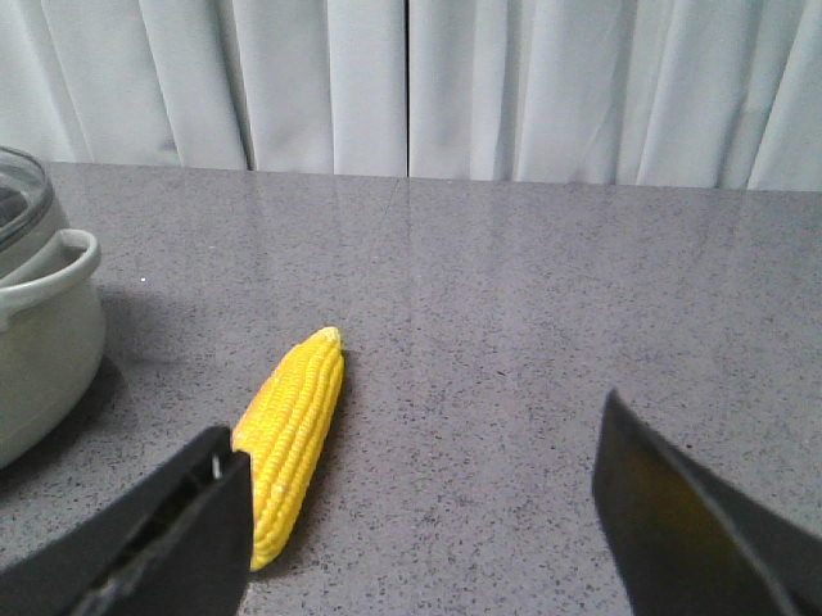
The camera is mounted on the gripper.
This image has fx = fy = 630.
[INFO] the pot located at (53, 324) forward separation from the jaw tips along the tool axis (inches): 9.3
[INFO] the corn from gripper fingertips (inches): 9.5
[INFO] sideways alignment to the pot (inches): 8.2 to the left
